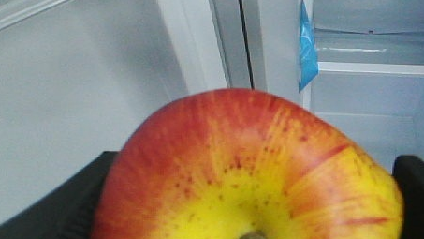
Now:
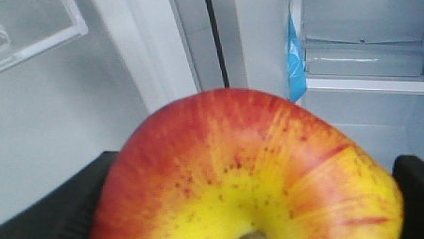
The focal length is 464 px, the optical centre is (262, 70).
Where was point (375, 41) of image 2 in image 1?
[383, 31]
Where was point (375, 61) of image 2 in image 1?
[383, 50]
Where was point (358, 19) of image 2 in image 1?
[367, 8]
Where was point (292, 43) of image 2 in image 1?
[304, 27]
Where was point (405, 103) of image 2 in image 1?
[412, 93]
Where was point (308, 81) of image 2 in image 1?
[319, 63]
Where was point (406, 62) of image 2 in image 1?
[414, 52]
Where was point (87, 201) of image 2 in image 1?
on the gripper
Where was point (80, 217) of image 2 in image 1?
on the gripper
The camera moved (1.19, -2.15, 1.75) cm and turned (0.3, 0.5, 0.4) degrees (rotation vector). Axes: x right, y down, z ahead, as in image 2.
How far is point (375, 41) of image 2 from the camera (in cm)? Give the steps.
Same point in image 1: (383, 31)
Lens distortion: small
Without the rotation = (383, 31) rotated by (-0.3, -0.5, -0.4) degrees = (378, 33)
Shift in y = 33 - 41 = -8 px, too small to triangulate
Depth by eye ≈ 106.1 cm
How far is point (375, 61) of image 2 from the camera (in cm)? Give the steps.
Same point in image 1: (383, 50)
Lens distortion: small
Without the rotation = (383, 50) rotated by (-0.3, -0.5, -0.4) degrees = (379, 52)
Shift in y = 52 - 61 = -9 px, too small to triangulate
Depth by eye ≈ 106.0 cm
